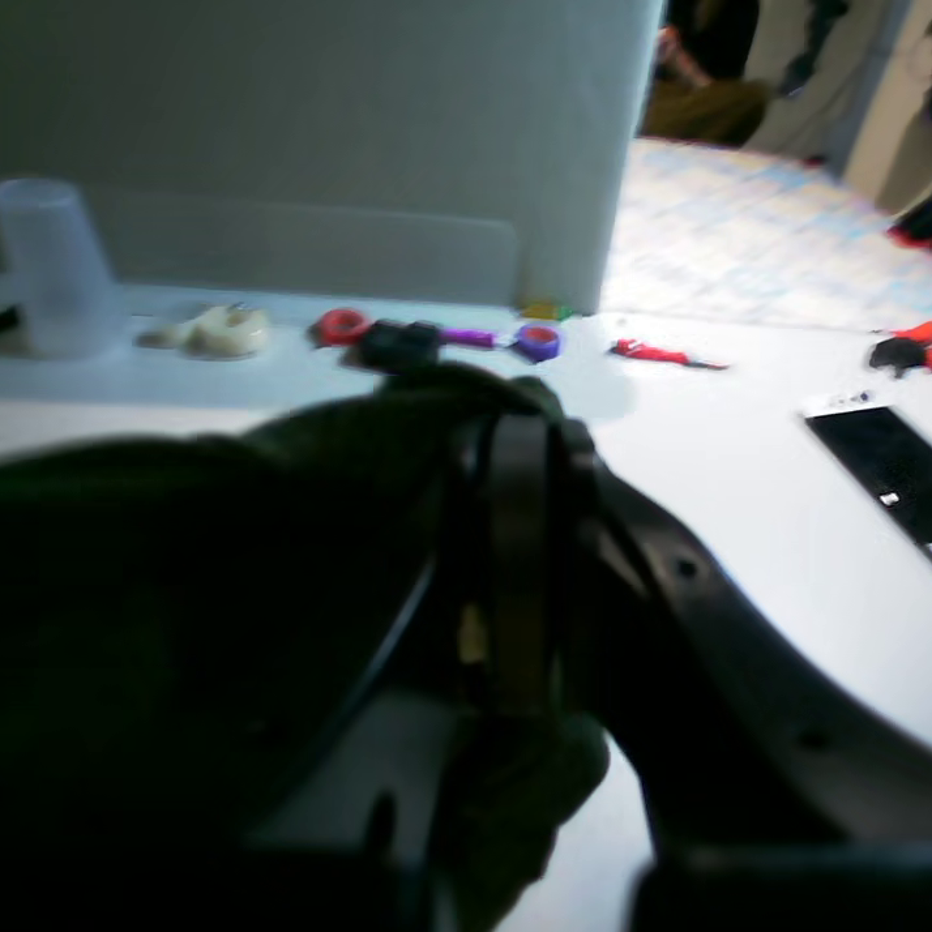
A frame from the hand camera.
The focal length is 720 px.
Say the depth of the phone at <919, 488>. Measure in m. 0.627 m or so.
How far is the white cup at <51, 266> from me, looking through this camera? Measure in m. I'd say 0.576 m.
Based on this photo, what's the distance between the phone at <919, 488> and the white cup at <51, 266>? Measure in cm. About 75.2 cm apart.
